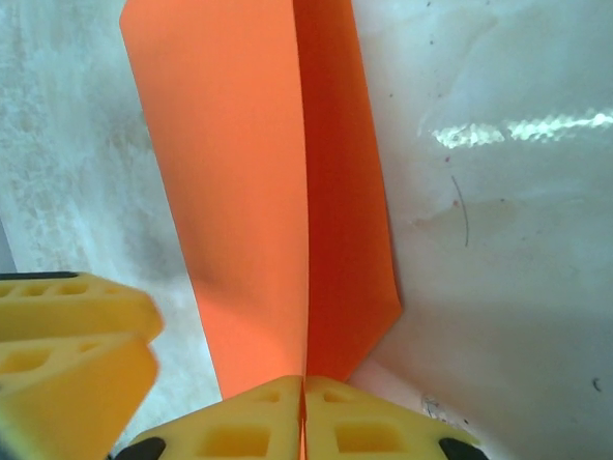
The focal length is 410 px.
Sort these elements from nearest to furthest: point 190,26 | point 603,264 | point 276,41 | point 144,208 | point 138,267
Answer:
point 603,264, point 276,41, point 190,26, point 144,208, point 138,267

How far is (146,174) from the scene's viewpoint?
17.2cm

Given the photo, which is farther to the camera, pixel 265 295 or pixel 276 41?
pixel 265 295

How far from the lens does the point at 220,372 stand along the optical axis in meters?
0.162

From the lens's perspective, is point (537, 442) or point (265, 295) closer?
point (537, 442)

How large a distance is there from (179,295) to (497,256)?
5.52 inches

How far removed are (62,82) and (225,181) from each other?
16.1 centimetres

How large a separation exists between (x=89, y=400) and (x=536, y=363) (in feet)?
0.317

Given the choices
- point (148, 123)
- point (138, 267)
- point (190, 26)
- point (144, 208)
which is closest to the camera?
point (190, 26)

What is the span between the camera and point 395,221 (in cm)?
8.9

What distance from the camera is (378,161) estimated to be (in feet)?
0.285

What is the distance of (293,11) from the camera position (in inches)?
3.29

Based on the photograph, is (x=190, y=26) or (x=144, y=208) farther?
(x=144, y=208)

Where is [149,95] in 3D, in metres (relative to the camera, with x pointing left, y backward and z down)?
(0.057, -0.146, -0.048)

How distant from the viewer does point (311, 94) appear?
0.086 meters

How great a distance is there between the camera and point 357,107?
85mm

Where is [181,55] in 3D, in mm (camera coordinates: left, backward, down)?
(37, -122, -52)

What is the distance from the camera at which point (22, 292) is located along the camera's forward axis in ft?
0.419

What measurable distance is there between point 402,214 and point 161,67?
0.316 feet

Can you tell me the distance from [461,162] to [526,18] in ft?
0.080

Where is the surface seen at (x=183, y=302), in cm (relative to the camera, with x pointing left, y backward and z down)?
(5.4, -17.7, 3.2)

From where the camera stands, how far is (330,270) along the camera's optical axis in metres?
0.092
